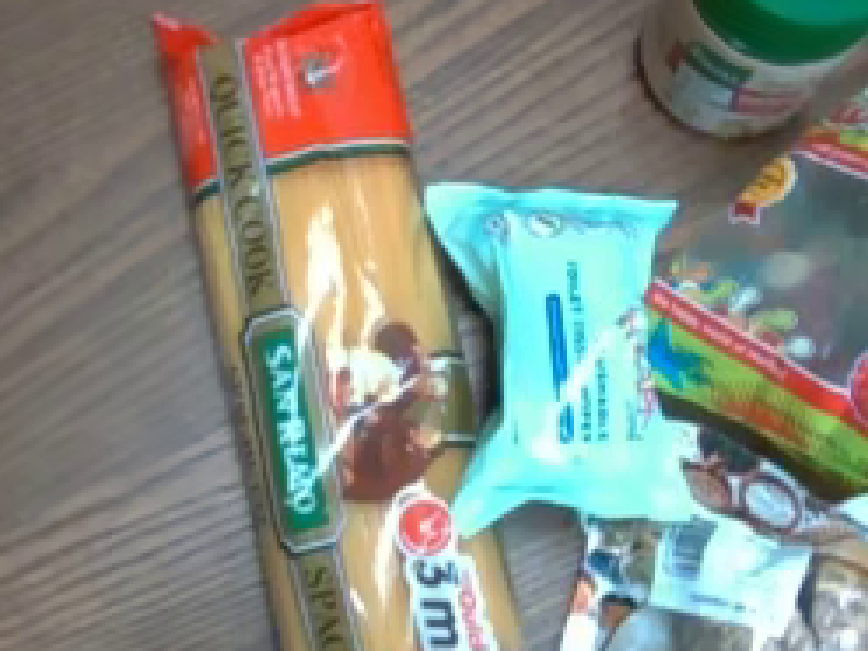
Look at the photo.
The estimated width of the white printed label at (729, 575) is 2 inches.
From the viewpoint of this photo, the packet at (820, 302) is 14 inches away.
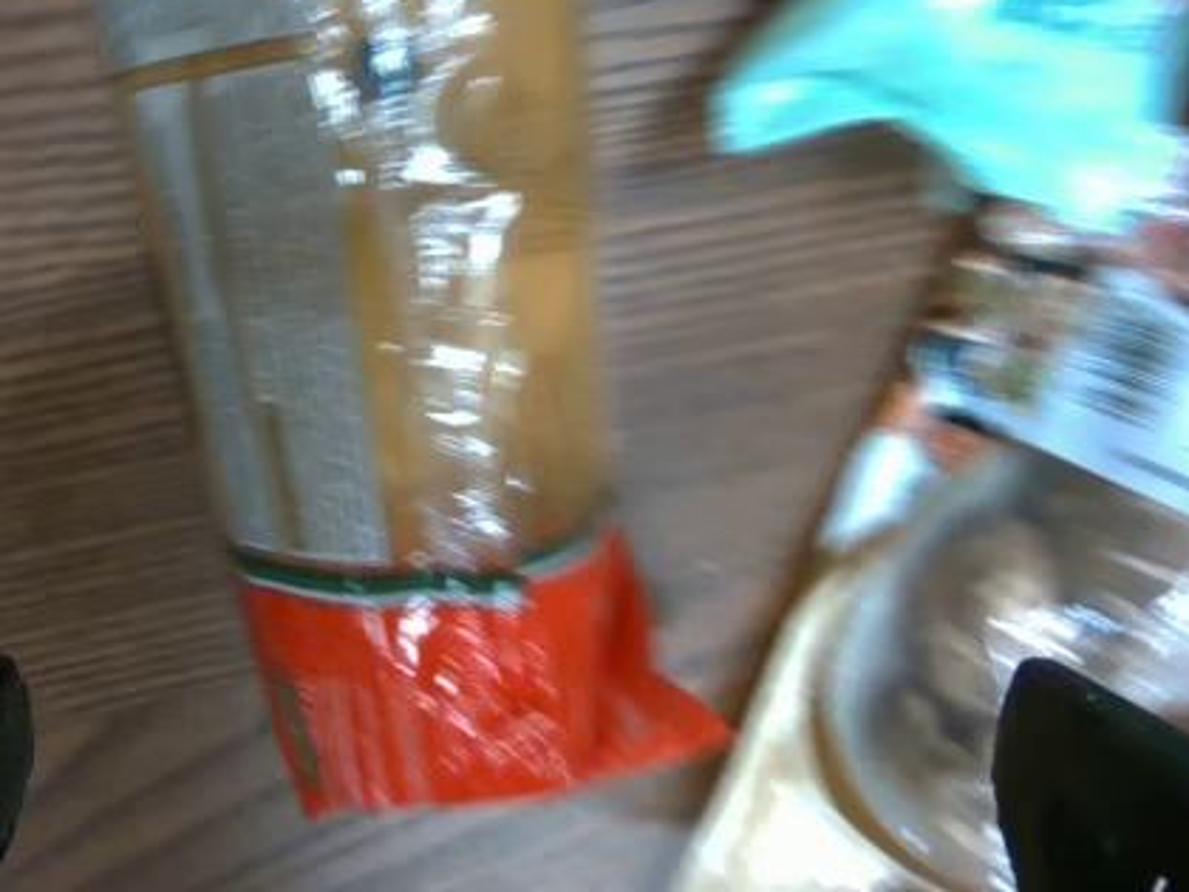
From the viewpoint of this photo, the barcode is 7 inches away.
